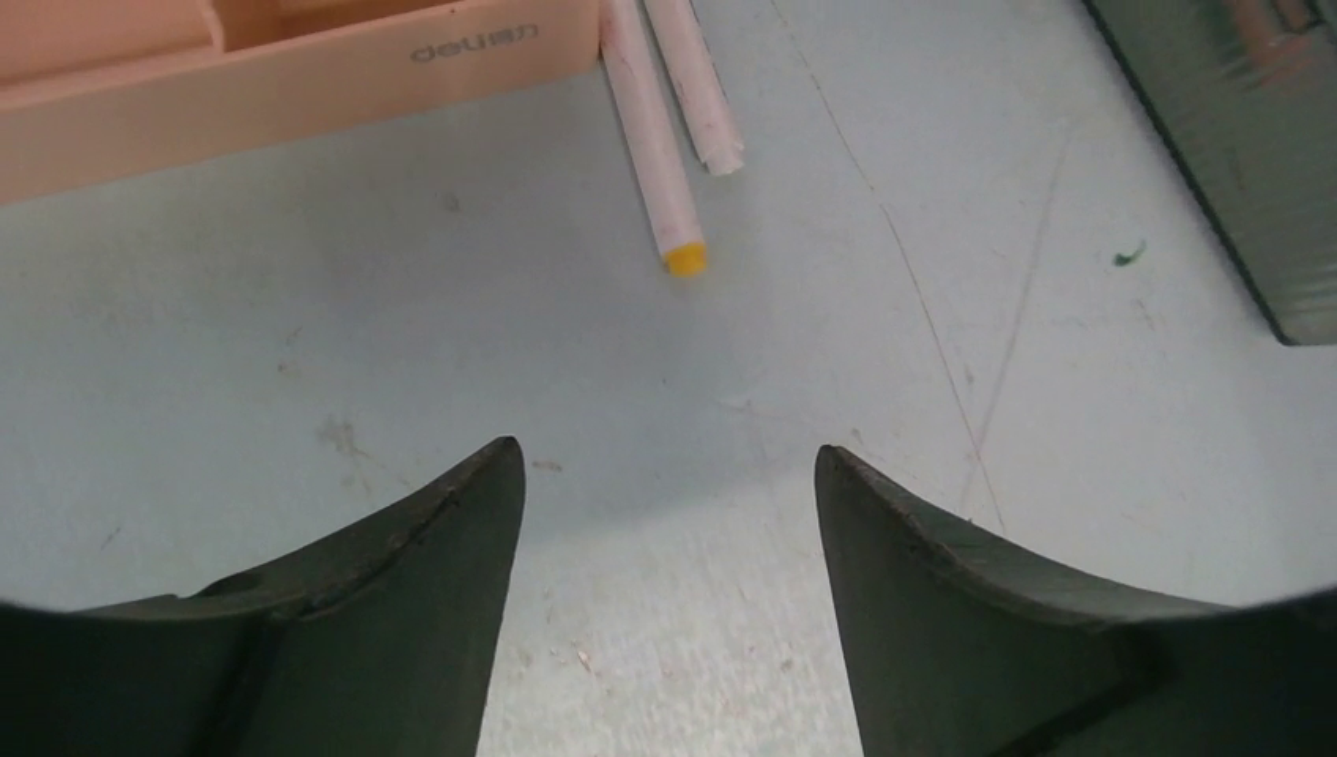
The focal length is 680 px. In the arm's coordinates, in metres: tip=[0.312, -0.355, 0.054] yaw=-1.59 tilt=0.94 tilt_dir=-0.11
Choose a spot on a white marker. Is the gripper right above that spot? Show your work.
White marker: at (647, 126)
Spot straight below the gripper: (647, 451)
Gap right in the image ≈ -0.002 m
Gap up in the image ≈ 0.090 m
Image right, in the arm's axes = (cos(yaw), sin(yaw)) = (cos(-1.59), sin(-1.59)) = (-0.019, -1.000)
Image up, in the arm's axes = (-sin(yaw), cos(yaw)) = (1.000, -0.019)
Move = gap right × image right + gap up × image up = -0.002 × (-0.019, -1.000) + 0.090 × (1.000, -0.019) = (0.090, 0.000) m
Goal = tip + move = (0.312, -0.355) + (0.090, 0.000) = (0.402, -0.355) m
Distance to move = √(0.090² + 0.000²) = 0.090 m
Lined up (within 0.02 m)? 0.090 ≥ 0.02, so no
